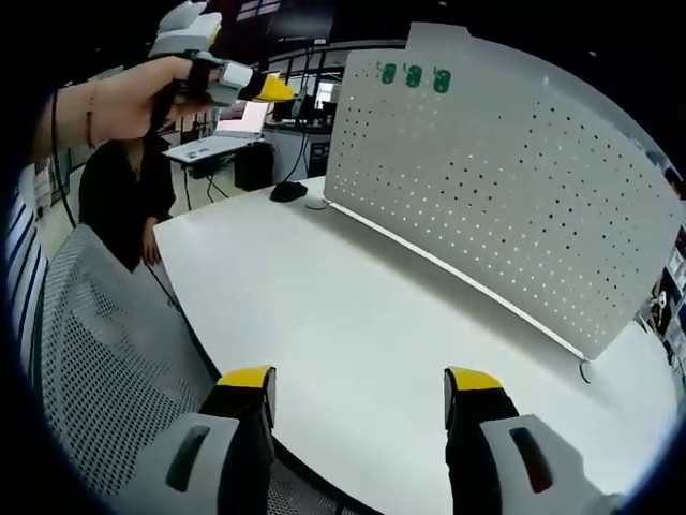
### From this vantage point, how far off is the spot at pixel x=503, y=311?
It's 325 millimeters away.

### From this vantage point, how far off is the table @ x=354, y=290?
It's 311 millimeters away.

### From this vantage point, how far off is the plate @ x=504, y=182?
It's 272 millimeters away.

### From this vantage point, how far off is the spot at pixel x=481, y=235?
It's 329 millimeters away.

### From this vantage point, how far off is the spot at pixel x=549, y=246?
It's 255 millimeters away.

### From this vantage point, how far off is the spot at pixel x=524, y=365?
It's 237 millimeters away.

